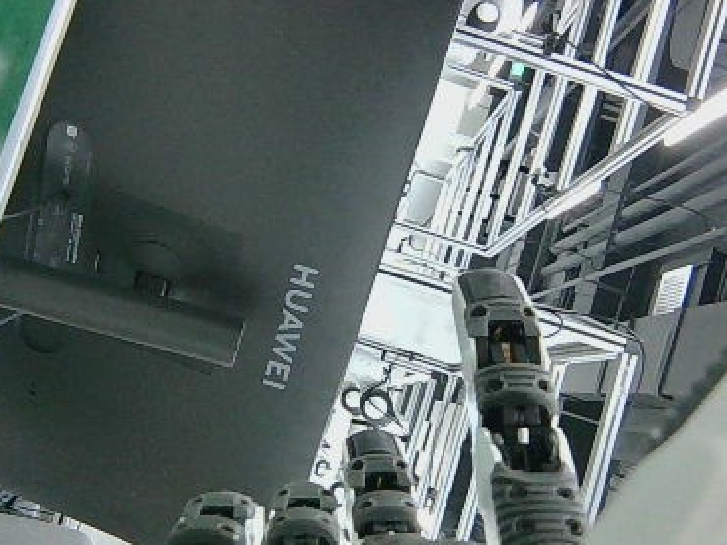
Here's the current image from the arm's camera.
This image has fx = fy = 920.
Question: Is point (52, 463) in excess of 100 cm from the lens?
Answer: nope

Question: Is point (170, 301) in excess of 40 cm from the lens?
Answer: yep

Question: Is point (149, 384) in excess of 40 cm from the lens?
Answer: yep

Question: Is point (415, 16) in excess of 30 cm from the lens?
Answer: yep

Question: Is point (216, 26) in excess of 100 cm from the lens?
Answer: nope

